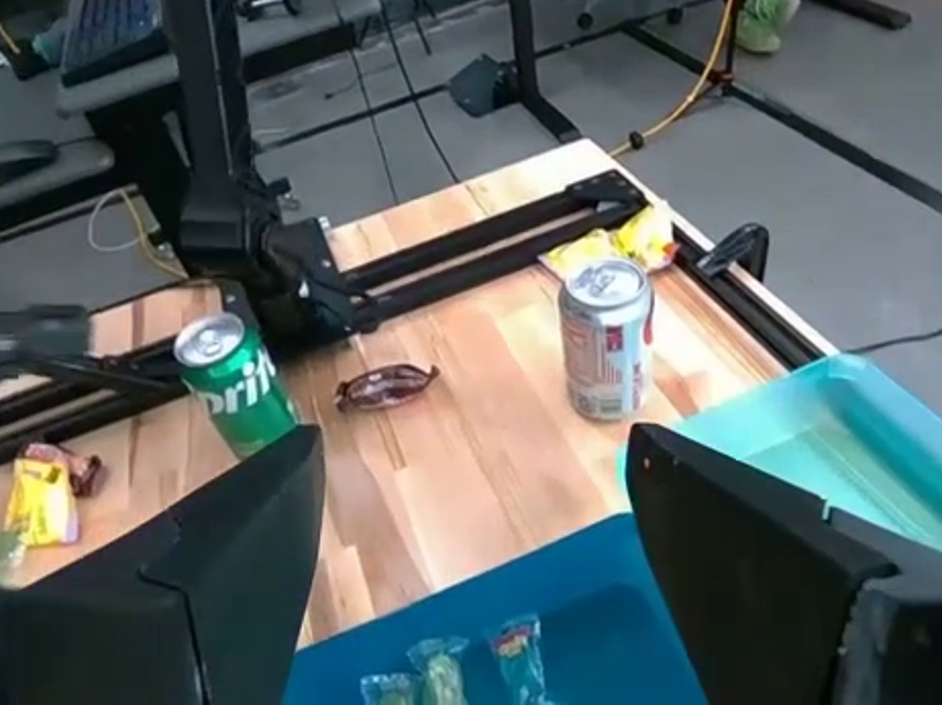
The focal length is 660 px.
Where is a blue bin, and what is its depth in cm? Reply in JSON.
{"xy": [580, 583], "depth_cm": 41.7}
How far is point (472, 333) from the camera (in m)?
0.621
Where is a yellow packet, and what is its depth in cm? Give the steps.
Pixel: (39, 508)
Edge pixels: (41, 461), (41, 545)
Span in the image = 545 − 461 = 84 px
True span ≈ 7.0 cm
Distance = focal length × true span / span in the image = 660 × 7.0 / 84 = 55.0 cm
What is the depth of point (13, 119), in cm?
108.2
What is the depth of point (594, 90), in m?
2.651
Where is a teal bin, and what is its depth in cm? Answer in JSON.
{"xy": [828, 428], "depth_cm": 47.3}
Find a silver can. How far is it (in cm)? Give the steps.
Pixel: (606, 296)
Edge pixels: (563, 338), (651, 338)
Span in the image = 651 − 563 = 88 px
True span ≈ 6.0 cm
Distance = focal length × true span / span in the image = 660 × 6.0 / 88 = 45.0 cm
